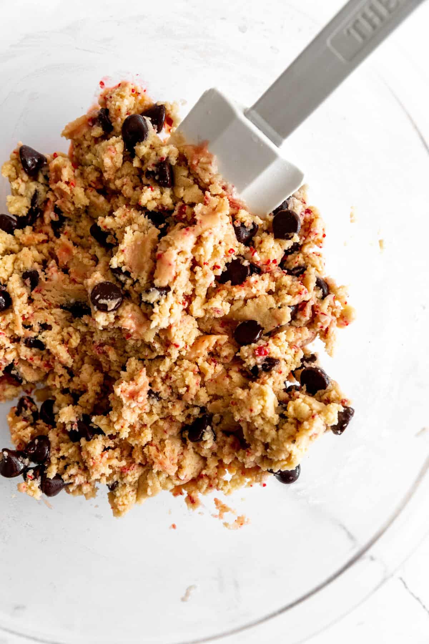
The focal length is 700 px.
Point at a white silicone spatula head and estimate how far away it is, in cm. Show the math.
Position in the image: (242, 152)
Endpoints: (197, 102), (283, 198)
Size in pixels = sqrt((283 - 197)**2 + (198 - 102)**2) = 129 px
True size ~ 4.1 cm
Depth = focal length * true size / size in pixels = 700 * 4.1 / 129 = 22.2 cm
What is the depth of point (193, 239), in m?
0.220
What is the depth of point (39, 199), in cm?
24.7
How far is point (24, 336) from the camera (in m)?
0.239
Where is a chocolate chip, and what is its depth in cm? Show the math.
Position in the image: (134, 131)
Endpoints: (131, 155), (137, 114)
Size in pixels = sqrt((137 - 131)**2 + (155 - 114)**2) = 41 px
True size ~ 1.3 cm
Depth = focal length * true size / size in pixels = 700 * 1.3 / 41 = 22.2 cm
